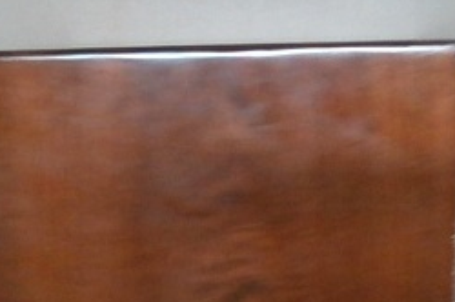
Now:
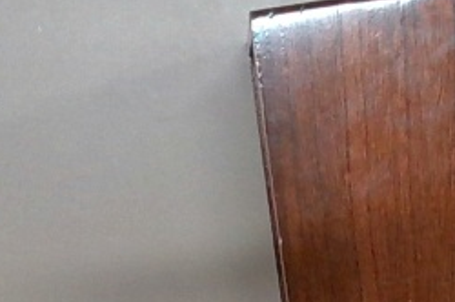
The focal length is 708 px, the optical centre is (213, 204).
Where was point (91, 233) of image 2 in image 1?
out of view
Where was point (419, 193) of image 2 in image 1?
[83, 249]
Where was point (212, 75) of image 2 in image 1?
hidden
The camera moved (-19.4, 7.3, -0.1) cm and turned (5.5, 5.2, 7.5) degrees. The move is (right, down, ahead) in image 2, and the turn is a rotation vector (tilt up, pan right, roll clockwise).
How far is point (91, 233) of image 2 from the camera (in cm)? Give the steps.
Same point in image 1: out of view, so can't triangulate
Depth ≈ 57.2 cm
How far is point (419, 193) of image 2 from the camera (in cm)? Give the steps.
Same point in image 1: (83, 249)
Lens distortion: small
With the camera's turn undone = (83, 249) rotated by (-5.5, -5.2, -7.5) degrees = (25, 341)
Disparity in x = 25 − 419 = -394 px
Pixels from centre = 25 − 213 = -188 px
Depth = (focal length × move right − pixels from centre × move ahead) / disparity = (708 × (-19.4) − (-188) × (-0.1)) / (-394) = (-13735.2 − 18.8) / (-394) = -13754 / (-394) = 34.9 cm
